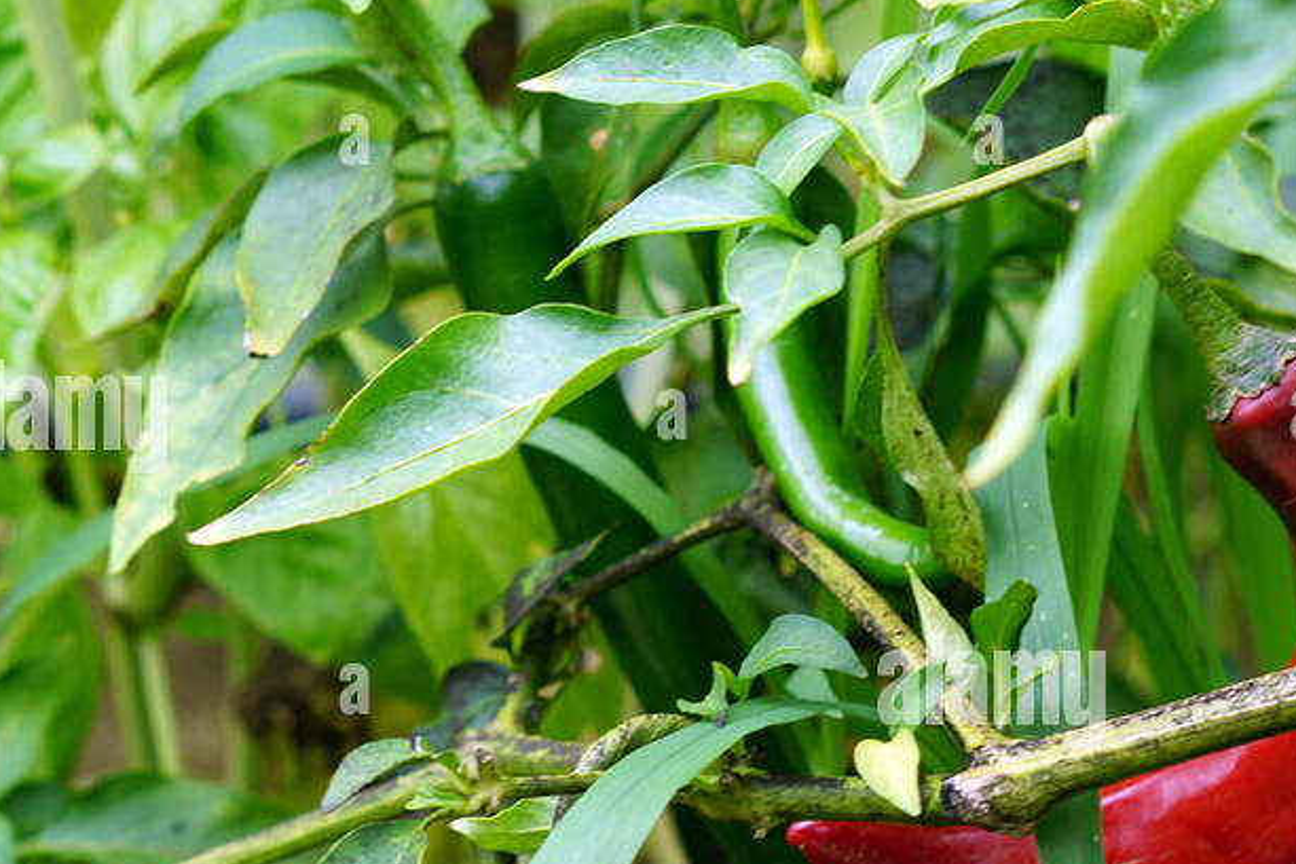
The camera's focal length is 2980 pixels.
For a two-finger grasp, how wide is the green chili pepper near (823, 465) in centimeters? 1.0 cm.
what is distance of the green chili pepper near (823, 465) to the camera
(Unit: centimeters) 40.0 cm.
